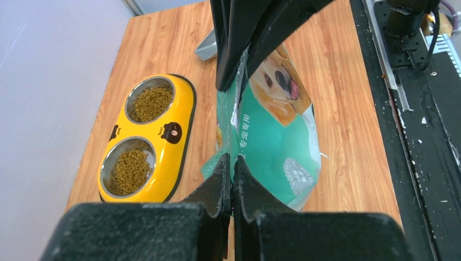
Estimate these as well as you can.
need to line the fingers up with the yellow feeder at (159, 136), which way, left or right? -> Left
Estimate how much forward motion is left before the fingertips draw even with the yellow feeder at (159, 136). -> About 23.9 centimetres
